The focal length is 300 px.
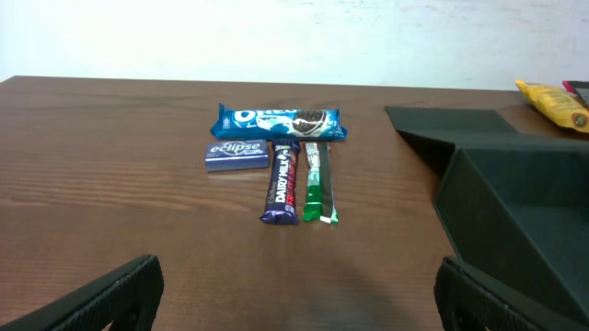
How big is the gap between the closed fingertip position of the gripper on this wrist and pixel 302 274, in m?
0.189

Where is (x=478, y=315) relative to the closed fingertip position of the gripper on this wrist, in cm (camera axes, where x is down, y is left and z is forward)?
(0.4, -4.7, -2.1)

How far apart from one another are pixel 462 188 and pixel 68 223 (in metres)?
0.407

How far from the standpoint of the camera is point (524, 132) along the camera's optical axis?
485 millimetres

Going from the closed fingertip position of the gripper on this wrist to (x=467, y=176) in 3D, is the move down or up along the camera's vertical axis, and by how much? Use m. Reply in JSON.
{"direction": "up", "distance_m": 0.023}

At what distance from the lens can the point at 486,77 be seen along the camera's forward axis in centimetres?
62.4

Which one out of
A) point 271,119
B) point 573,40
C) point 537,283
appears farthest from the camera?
point 573,40

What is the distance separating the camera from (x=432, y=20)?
1.849 ft

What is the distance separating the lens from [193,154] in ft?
1.348

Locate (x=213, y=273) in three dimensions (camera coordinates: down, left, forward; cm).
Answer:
(9.8, 7.5, 27.1)

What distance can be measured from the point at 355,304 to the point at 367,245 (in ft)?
0.212

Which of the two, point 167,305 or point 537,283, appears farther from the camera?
point 167,305

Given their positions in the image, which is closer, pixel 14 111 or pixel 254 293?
pixel 254 293

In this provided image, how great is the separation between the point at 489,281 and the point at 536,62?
73.0 centimetres

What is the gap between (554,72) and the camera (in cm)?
61.4

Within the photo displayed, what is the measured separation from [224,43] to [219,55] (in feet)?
0.086

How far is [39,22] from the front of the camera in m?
0.568

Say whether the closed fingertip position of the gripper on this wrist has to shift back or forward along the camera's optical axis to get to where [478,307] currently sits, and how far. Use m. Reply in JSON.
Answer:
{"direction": "back", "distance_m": 0.021}

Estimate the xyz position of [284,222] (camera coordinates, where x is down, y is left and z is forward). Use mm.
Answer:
(60, 13, 314)

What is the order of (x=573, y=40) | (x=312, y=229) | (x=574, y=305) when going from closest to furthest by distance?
(x=574, y=305) < (x=312, y=229) < (x=573, y=40)

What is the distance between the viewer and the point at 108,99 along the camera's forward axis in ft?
1.764

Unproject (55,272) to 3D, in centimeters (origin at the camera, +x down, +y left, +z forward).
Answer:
(9.6, 21.8, 26.6)

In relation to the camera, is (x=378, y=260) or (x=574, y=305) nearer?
(x=574, y=305)

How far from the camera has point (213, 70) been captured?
0.622m

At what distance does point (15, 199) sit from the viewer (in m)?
0.335

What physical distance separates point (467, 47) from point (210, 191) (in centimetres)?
56.7

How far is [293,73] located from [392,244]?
0.437 meters
